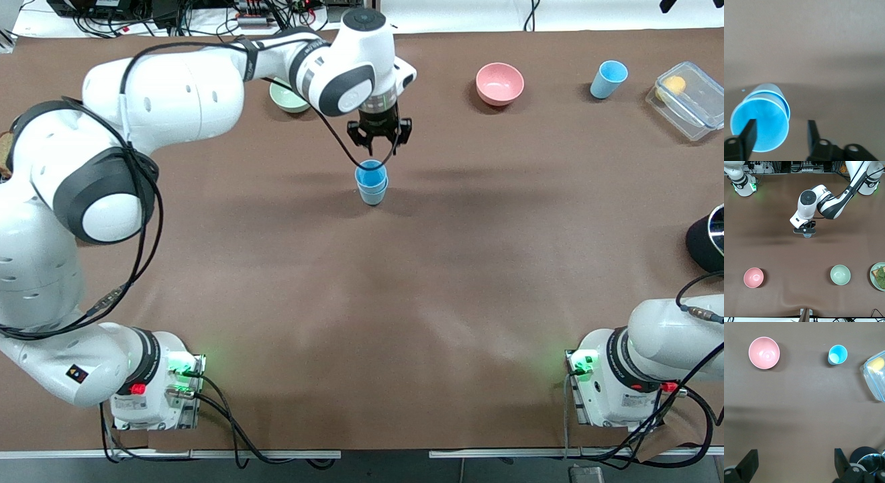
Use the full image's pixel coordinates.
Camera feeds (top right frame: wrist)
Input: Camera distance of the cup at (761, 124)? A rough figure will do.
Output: As far as I can tell, the cup at (761, 124) is 27 cm from the camera.
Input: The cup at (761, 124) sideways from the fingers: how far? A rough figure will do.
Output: The left/right gap between the gripper fingers and the cup at (761, 124) measures 4 cm left.
